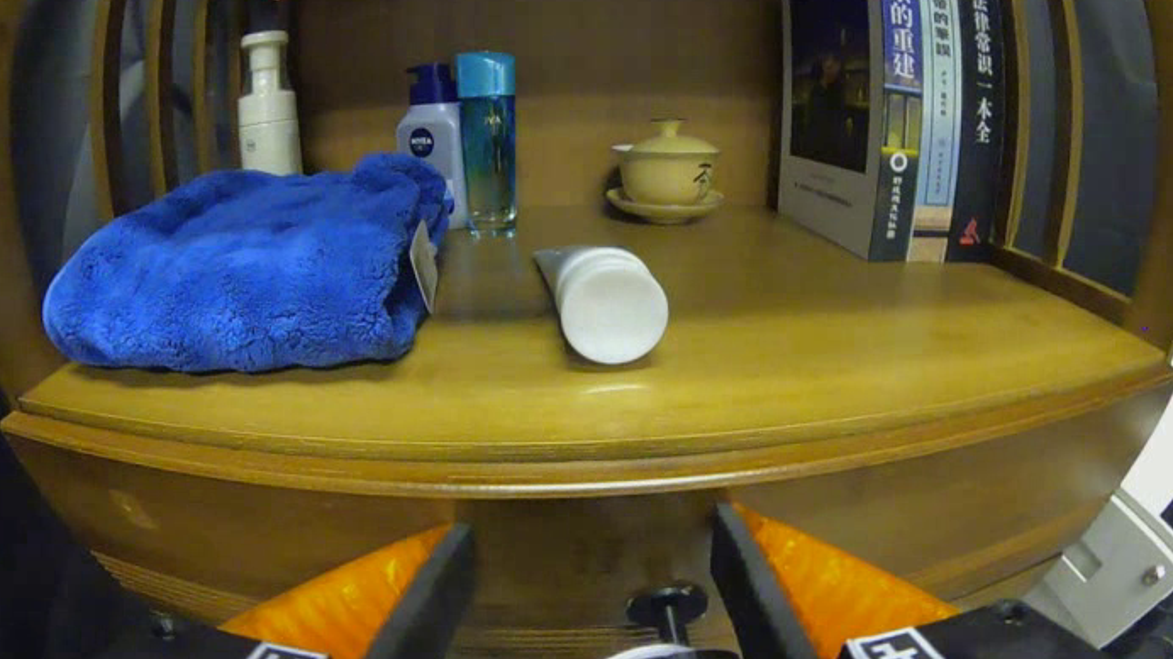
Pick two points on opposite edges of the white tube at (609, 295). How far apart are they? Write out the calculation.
Physical span ~ 3.6 cm
Endpoints: (558, 316), (654, 278)
Apparent span = sqrt((654 - 558)**2 + (316 - 278)**2) = 103 px
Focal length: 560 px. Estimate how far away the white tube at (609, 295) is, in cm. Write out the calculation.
Distance = focal length * physical span / apparent span = 560 * 3.6 / 103 = 19.6 cm
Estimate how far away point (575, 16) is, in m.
0.421
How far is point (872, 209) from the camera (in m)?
0.310
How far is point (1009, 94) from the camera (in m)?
0.265
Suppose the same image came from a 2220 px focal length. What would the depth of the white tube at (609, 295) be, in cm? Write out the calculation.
Distance = focal length * physical span / apparent span = 2220 * 3.6 / 103 = 77.6 cm
